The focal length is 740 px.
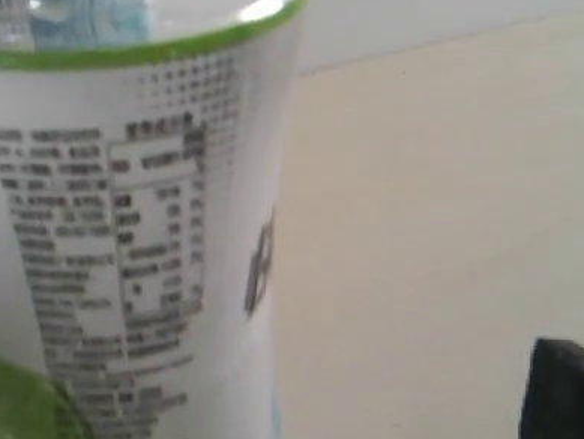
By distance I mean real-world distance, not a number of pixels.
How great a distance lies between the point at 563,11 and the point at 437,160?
10.87 inches

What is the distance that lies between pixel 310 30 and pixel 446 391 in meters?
0.27

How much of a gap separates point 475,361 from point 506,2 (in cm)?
35.7

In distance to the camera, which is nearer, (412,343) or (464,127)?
(412,343)

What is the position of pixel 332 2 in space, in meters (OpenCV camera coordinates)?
(0.024, -0.129, 0.438)

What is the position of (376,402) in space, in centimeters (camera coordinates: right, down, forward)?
(2.5, 5.5, 23.0)

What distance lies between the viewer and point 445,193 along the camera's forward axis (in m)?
0.34

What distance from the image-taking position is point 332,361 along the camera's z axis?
243 millimetres

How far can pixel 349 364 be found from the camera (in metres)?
0.24

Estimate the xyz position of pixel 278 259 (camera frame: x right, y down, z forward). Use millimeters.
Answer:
(-5, 16, 290)

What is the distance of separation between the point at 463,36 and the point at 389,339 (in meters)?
0.33

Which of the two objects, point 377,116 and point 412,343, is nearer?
point 412,343

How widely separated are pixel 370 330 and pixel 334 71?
0.789ft

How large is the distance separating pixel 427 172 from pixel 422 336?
11.9 centimetres

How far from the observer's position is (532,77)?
465 millimetres

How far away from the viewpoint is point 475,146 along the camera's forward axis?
38.2 centimetres

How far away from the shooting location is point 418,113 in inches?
16.33

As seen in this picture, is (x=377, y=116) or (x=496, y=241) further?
(x=377, y=116)

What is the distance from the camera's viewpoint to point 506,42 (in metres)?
0.52

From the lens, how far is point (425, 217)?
1.059 feet

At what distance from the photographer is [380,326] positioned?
26.0 centimetres
